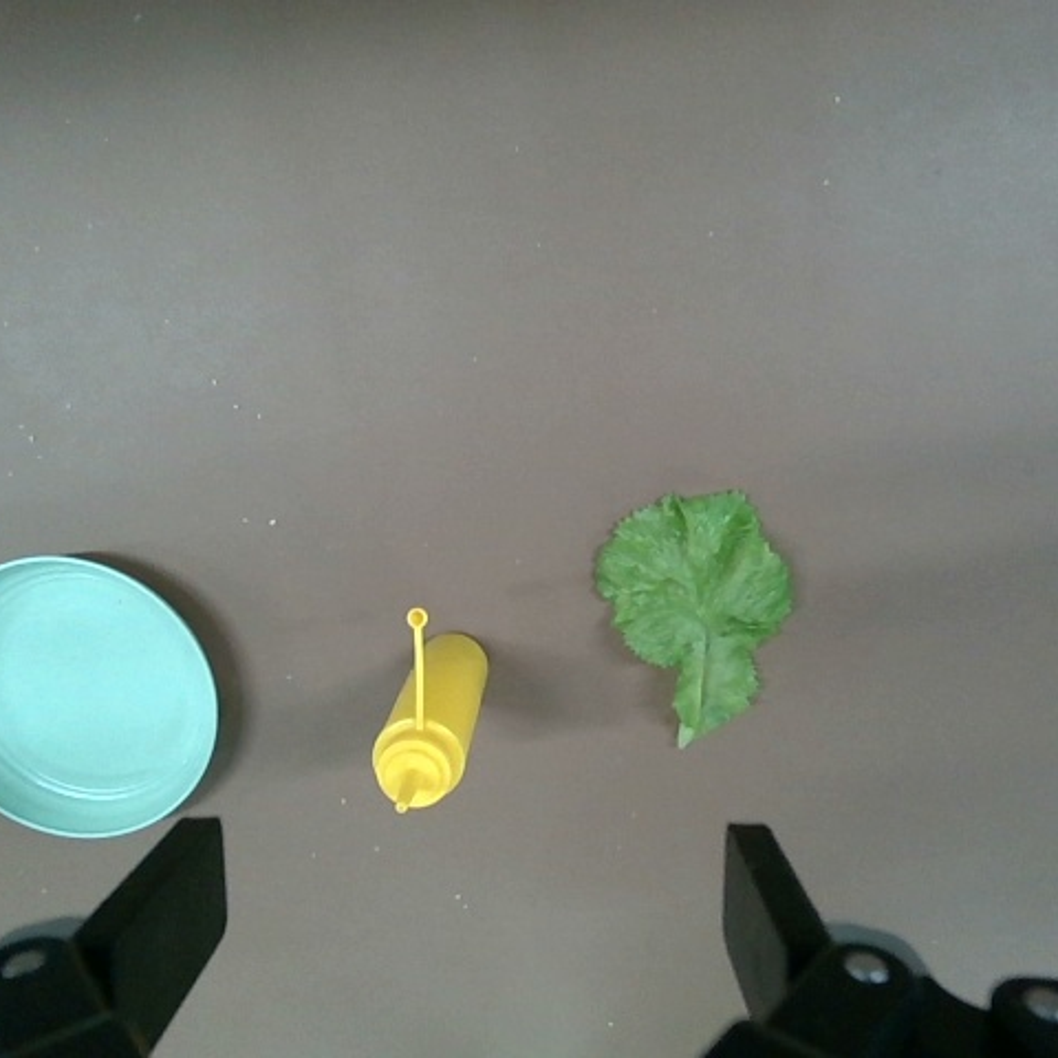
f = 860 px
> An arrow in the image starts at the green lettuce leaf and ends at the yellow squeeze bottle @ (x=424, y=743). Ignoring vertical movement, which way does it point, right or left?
Left
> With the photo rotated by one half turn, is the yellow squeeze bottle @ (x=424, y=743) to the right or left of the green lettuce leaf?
Right
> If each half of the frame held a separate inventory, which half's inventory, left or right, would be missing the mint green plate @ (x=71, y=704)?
Right
